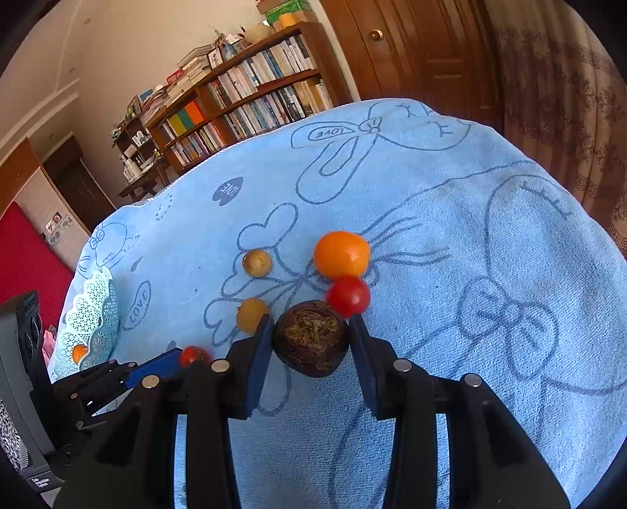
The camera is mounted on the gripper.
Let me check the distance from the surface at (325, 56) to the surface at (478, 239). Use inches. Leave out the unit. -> 48.8
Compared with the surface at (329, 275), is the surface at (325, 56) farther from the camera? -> yes
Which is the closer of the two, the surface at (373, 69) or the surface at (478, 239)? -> surface at (478, 239)
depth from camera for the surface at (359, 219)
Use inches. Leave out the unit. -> 8.6
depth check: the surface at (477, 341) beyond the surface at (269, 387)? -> no
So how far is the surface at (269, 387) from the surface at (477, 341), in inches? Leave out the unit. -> 5.3
